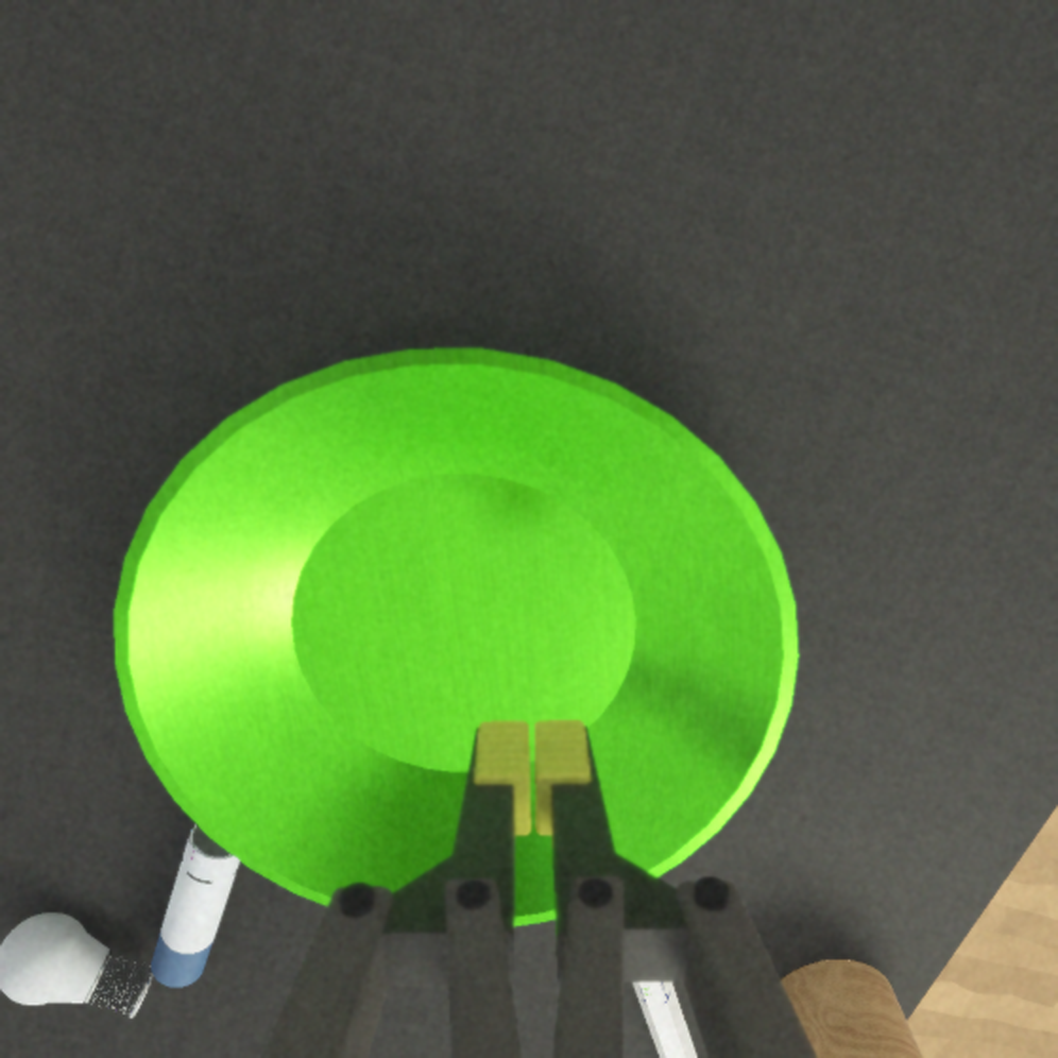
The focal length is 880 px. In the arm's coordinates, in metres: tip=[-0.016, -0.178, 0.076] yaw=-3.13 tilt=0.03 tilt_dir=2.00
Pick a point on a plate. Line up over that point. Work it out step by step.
Plate: pixel (448, 611)
Spot straight below the gripper: (526, 594)
Error right in the image: about -0.018 m
Error up in the image: about -0.004 m
Image right, in the arm's axes = (cos(yaw), sin(yaw)) = (cos(-3.13), sin(-3.13)) = (-1.000, -0.012)
Image up, in the arm's axes = (-sin(yaw), cos(yaw)) = (0.012, -1.000)
Move = error right * image right + error up * image up = -0.018 * (-1.000, -0.012) + (-0.004) * (0.012, -1.000) = (0.018, 0.004) m
Goal = tip + move = (-0.016, -0.178) + (0.018, 0.004) = (0.002, -0.174) m
Length of the move = sqrt(0.018^2 + 0.004^2) = 0.018 m
Already lined up (within 0.02 m)? 0.018 < 0.02, so yes
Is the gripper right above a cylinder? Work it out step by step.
Cylinder: pixel (849, 1011)
Spot straight below the gripper: (526, 594)
Error right in the image: about 0.089 m
Error up in the image: about -0.128 m
Image right, in the arm's axes = (cos(yaw), sin(yaw)) = (cos(-3.13), sin(-3.13)) = (-1.000, -0.012)
Image up, in the arm's axes = (-sin(yaw), cos(yaw)) = (0.012, -1.000)
Move = error right * image right + error up * image up = 0.089 * (-1.000, -0.012) + (-0.128) * (0.012, -1.000) = (-0.091, 0.127) m
Goal = tip + move = (-0.016, -0.178) + (-0.091, 0.127) = (-0.107, -0.051) m
Length of the move = sqrt((-0.091)^2 + 0.127^2) = 0.156 m
Lined up (within 0.02 m)? 0.156 >= 0.02, so no
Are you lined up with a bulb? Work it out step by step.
Bulb: pixel (67, 966)
Spot straight below the gripper: (526, 594)
Error right in the image: about -0.124 m
Error up in the image: about -0.103 m
Image right, in the arm's axes = (cos(yaw), sin(yaw)) = (cos(-3.13), sin(-3.13)) = (-1.000, -0.012)
Image up, in the arm's axes = (-sin(yaw), cos(yaw)) = (0.012, -1.000)
Move = error right * image right + error up * image up = -0.124 * (-1.000, -0.012) + (-0.103) * (0.012, -1.000) = (0.123, 0.104) m
Goal = tip + move = (-0.016, -0.178) + (0.123, 0.104) = (0.107, -0.074) m
Length of the move = sqrt(0.123^2 + 0.104^2) = 0.161 m
Lined up (within 0.02 m)? 0.161 >= 0.02, so no
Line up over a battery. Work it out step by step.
Battery: pixel (193, 911)
Spot straight below the gripper: (526, 594)
Error right in the image: about -0.089 m
Error up in the image: about -0.087 m
Image right, in the arm's axes = (cos(yaw), sin(yaw)) = (cos(-3.13), sin(-3.13)) = (-1.000, -0.012)
Image up, in the arm's axes = (-sin(yaw), cos(yaw)) = (0.012, -1.000)
Move = error right * image right + error up * image up = -0.089 * (-1.000, -0.012) + (-0.087) * (0.012, -1.000) = (0.088, 0.088) m
Goal = tip + move = (-0.016, -0.178) + (0.088, 0.088) = (0.072, -0.090) m
Length of the move = sqrt(0.088^2 + 0.088^2) = 0.124 m
Already lined up (within 0.02 m)? 0.124 >= 0.02, so no
